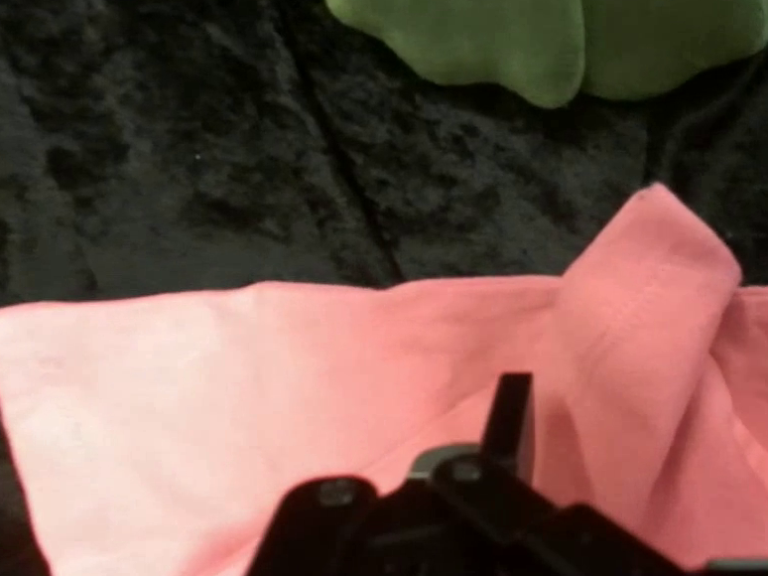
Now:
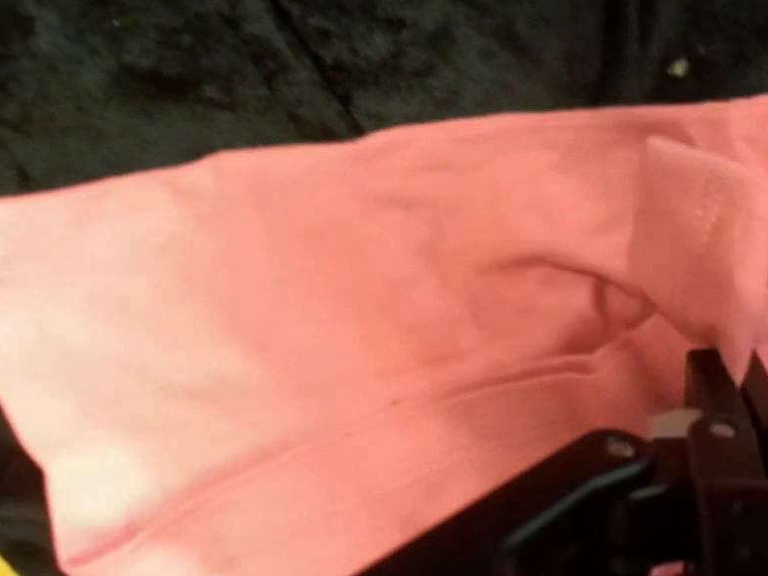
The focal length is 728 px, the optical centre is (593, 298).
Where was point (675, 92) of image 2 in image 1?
hidden
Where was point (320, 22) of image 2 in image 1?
[380, 173]
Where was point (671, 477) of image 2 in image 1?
on the gripper
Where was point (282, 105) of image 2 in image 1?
[328, 247]
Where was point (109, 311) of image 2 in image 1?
[140, 415]
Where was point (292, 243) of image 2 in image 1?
[318, 373]
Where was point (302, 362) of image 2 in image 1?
hidden
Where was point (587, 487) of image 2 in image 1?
on the gripper
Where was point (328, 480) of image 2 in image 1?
out of view
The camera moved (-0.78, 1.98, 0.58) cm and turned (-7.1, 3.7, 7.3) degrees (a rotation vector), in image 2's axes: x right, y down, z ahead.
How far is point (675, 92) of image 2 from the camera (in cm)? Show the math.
Match in image 1: hidden, so can't triangulate
Estimated depth ≈ 19.3 cm
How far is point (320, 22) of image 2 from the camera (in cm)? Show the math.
Match in image 1: (380, 173)
Lens distortion: small
Corrected for the turn = (380, 173) rotated by (7.1, -3.7, -7.3) degrees = (300, 107)
Shift in y = 107 − 22 = 85 px
Pixels from centre = 107 − 298 = -191 px
Depth = (focal length × move down − pixels from centre × move ahead) ÷ shift = (728 × 1.98 − (-191) × 0.58) ÷ 85 = (1441.44 − (-110.78)) ÷ 85 = 1552.22 ÷ 85 = 18.3 cm
